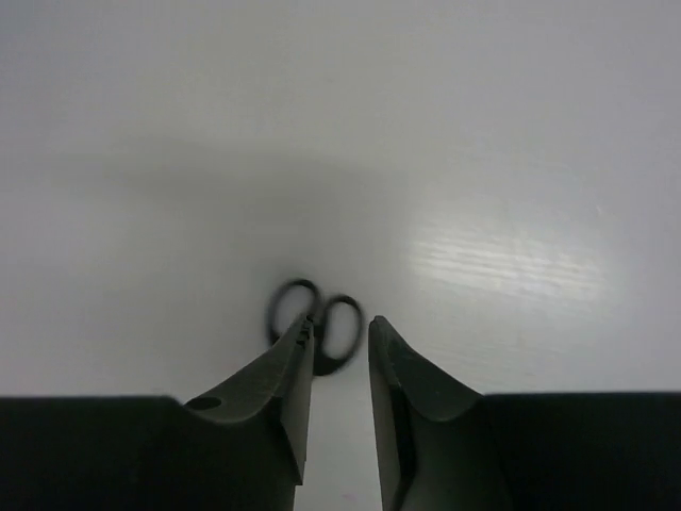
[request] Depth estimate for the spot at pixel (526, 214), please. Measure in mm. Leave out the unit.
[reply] 247
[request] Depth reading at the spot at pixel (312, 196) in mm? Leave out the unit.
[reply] 259
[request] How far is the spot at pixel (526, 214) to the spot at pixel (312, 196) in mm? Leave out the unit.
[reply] 128
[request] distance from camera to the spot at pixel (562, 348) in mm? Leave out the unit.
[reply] 247
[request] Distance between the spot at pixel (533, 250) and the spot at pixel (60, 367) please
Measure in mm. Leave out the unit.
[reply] 315
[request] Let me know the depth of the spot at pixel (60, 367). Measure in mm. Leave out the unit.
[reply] 279
